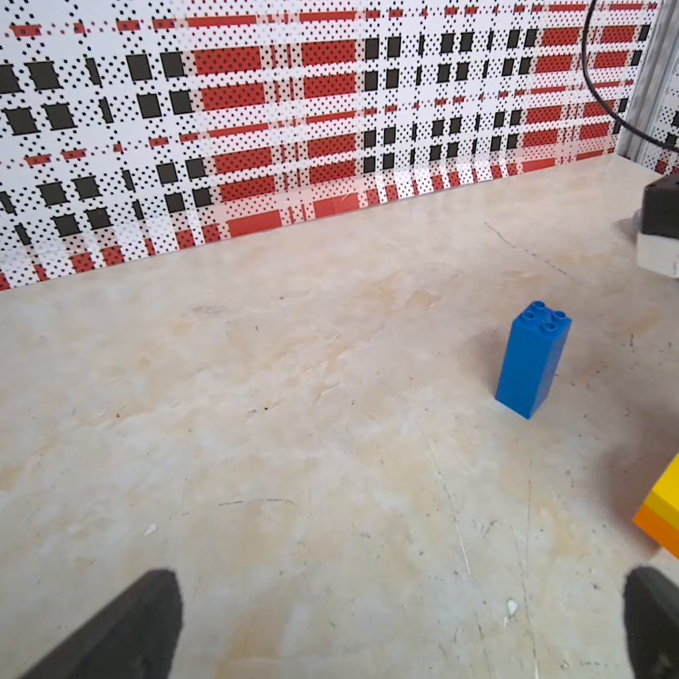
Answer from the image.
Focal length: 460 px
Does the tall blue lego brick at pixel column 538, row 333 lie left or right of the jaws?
Right
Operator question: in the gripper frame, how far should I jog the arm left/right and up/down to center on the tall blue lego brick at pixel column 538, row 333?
98 mm right, then 59 mm down
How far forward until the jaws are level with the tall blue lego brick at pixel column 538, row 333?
Approx. 223 mm
